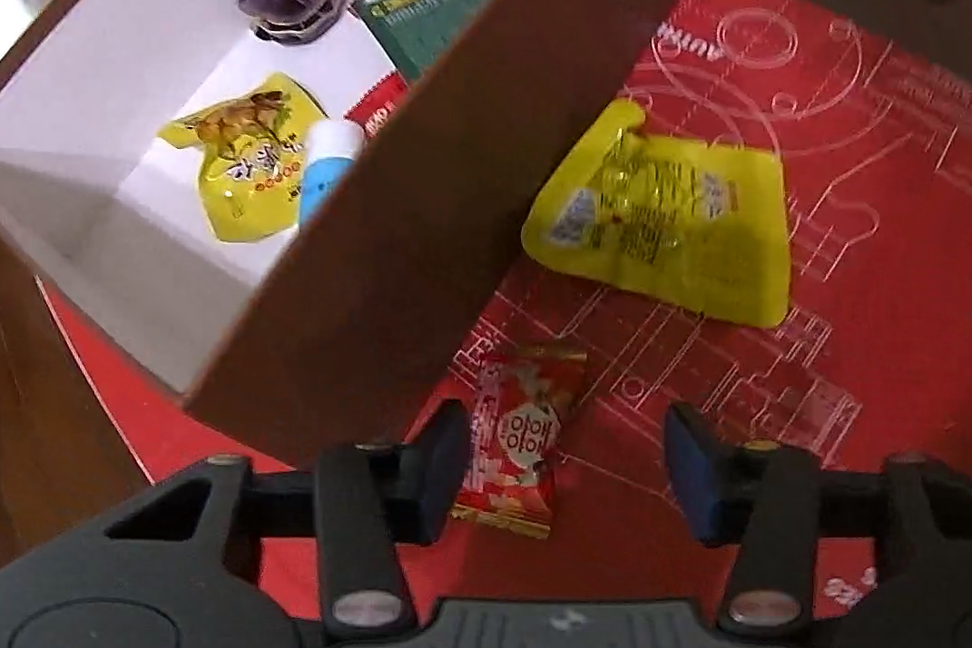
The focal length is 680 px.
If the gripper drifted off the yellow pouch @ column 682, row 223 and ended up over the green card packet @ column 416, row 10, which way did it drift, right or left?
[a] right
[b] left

[b] left

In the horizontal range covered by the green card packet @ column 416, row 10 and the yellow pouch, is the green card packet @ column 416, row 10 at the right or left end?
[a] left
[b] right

[a] left

